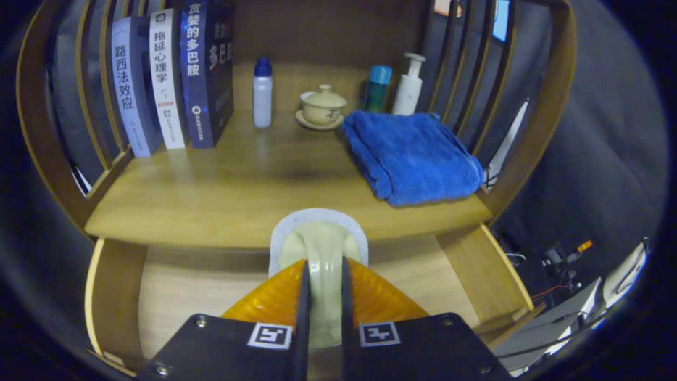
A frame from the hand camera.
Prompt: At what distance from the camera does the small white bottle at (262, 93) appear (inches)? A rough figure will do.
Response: 13in

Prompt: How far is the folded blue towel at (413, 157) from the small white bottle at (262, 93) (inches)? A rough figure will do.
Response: 10in

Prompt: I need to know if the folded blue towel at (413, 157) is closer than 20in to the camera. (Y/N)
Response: Y

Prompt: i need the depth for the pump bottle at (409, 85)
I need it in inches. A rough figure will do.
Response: 16in

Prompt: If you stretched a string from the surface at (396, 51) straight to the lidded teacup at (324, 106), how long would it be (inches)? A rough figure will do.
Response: 9in

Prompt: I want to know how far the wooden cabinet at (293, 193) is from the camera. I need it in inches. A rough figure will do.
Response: 11in

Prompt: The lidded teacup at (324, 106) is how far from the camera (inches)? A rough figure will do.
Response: 14in

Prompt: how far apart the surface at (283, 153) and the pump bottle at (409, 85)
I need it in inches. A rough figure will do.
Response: 11in

